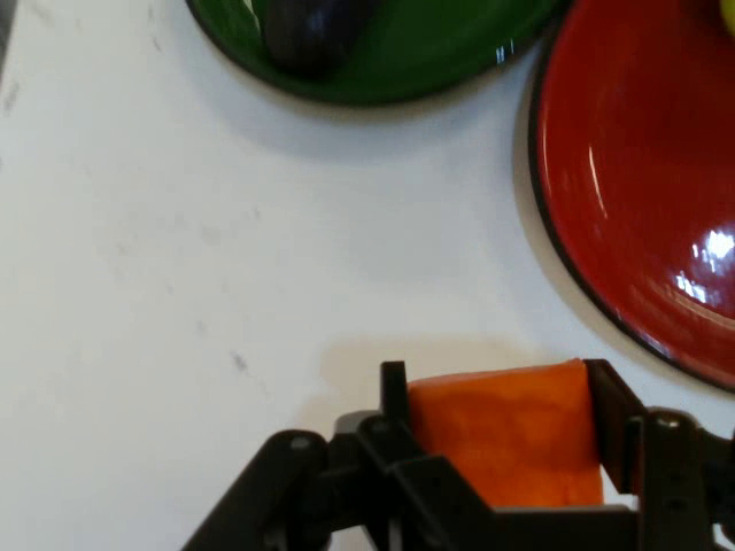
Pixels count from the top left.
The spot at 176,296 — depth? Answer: That's 38.3 cm.
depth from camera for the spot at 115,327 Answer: I'd say 39.0 cm.
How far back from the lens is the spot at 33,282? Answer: Around 40.4 cm.
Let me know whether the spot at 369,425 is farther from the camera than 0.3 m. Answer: Nope
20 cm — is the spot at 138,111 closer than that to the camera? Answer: Nope
